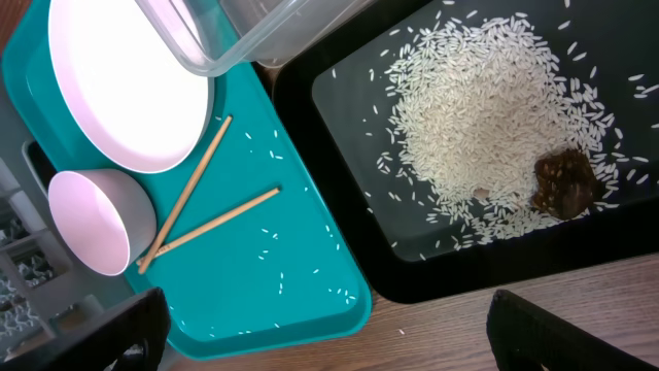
how far left or right do the fingers have to go to be in line with the teal tray located at (234, 317)
Answer: Roughly 10.5 cm left.
Along the tool's up/down axis, how far is the teal tray located at (234, 317) from the gripper's pointing line?
Answer: Just 22.1 cm down.
Give the straight-line distance between the black tray located at (600, 238) and the tool tip.
Answer: Distance is 20.7 cm.
How far ahead, along the approach direction, is the chopstick located at (204, 161) from the gripper fingers?
Answer: 21.7 cm or so.
